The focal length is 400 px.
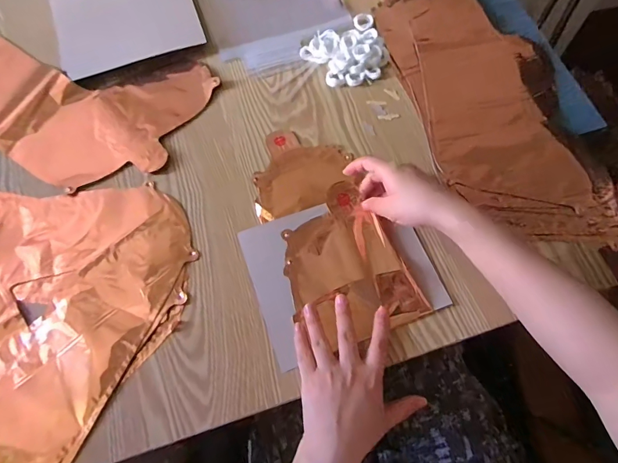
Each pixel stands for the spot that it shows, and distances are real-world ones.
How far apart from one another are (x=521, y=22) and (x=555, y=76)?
10.7 centimetres

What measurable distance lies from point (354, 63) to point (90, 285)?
0.435 metres

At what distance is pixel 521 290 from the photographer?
0.360 meters

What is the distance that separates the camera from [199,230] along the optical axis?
0.479 meters

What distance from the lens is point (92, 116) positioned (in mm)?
550

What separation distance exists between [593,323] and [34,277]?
57.7 cm

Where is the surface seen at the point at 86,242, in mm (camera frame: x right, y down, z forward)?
(-264, 13, 484)

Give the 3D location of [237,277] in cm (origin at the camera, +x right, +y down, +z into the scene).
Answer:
(-8.0, 5.3, 45.1)

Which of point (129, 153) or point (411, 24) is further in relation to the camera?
point (411, 24)

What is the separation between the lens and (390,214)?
416 millimetres

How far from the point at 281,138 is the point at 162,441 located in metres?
0.368

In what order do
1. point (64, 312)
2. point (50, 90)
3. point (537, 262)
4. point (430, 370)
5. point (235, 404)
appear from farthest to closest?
point (50, 90) → point (430, 370) → point (64, 312) → point (235, 404) → point (537, 262)

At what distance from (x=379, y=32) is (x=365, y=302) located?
408mm

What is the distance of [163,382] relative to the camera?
418 mm

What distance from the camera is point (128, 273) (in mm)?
459

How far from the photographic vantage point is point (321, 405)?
373 millimetres

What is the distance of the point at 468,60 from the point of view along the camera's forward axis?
0.554 m

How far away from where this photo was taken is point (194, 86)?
55.7 centimetres

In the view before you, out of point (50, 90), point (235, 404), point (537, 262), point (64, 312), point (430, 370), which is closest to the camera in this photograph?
point (537, 262)

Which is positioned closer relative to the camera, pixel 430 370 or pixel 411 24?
pixel 430 370

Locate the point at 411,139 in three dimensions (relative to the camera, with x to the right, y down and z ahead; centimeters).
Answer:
(13.5, -12.0, 51.1)

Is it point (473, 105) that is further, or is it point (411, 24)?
point (411, 24)

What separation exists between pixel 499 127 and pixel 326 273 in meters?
0.302
